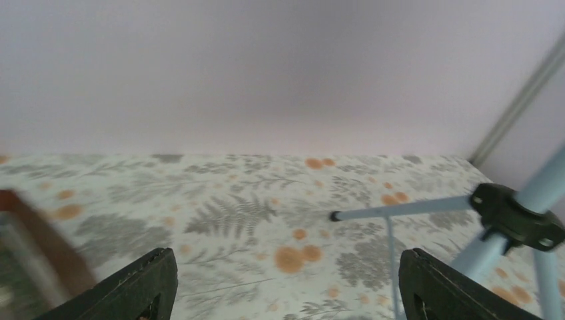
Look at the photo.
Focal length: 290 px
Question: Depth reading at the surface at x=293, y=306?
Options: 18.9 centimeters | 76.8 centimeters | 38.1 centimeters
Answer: 38.1 centimeters

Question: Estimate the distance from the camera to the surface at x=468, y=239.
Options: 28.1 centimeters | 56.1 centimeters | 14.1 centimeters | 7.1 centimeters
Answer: 56.1 centimeters

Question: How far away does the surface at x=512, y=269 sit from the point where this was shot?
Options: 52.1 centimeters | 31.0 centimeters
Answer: 52.1 centimeters

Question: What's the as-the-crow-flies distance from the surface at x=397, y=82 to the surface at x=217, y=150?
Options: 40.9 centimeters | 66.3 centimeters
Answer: 40.9 centimeters

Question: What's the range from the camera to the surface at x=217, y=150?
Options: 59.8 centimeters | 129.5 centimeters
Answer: 59.8 centimeters

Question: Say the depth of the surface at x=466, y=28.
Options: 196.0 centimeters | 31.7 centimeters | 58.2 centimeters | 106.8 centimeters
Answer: 58.2 centimeters

